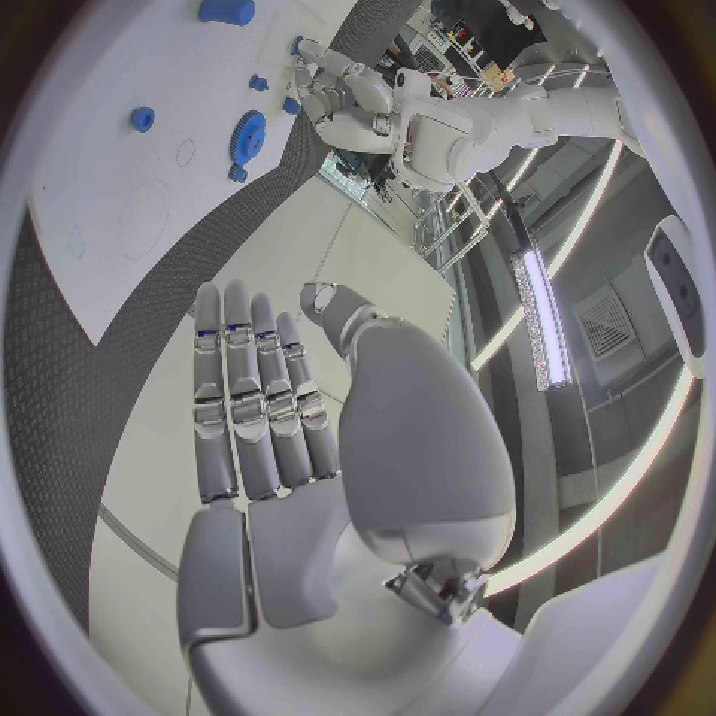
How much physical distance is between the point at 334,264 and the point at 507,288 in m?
2.323

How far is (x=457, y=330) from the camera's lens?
8.578ft

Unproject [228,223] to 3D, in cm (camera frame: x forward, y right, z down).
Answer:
(29.0, -21.7, -19.4)

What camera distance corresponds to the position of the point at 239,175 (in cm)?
20.5

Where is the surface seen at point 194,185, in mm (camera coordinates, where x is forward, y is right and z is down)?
(154, -176, -156)

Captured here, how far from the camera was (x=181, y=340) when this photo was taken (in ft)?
2.334

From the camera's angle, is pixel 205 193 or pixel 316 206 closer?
pixel 205 193

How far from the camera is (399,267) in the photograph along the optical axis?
139.5 centimetres

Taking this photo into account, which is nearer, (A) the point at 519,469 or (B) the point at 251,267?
(B) the point at 251,267

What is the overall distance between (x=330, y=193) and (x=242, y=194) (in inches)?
43.91

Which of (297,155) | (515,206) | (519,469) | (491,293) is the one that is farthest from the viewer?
(491,293)

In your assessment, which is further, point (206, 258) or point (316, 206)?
point (316, 206)

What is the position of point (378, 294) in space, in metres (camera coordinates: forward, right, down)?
(1.408, 0.194, -0.367)

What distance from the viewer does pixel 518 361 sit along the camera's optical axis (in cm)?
186.8

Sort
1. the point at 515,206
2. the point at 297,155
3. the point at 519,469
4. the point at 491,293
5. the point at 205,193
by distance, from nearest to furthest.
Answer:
the point at 205,193
the point at 297,155
the point at 515,206
the point at 519,469
the point at 491,293

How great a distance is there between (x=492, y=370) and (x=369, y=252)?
2.067 m

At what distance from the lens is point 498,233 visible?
233.8 centimetres

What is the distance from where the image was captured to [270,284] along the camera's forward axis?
1.200m

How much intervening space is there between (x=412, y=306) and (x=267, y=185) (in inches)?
51.31

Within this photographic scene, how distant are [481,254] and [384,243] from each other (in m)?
2.381

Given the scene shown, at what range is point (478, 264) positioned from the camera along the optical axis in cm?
271.5

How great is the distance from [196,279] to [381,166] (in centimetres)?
190.1

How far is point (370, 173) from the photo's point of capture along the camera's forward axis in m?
1.575
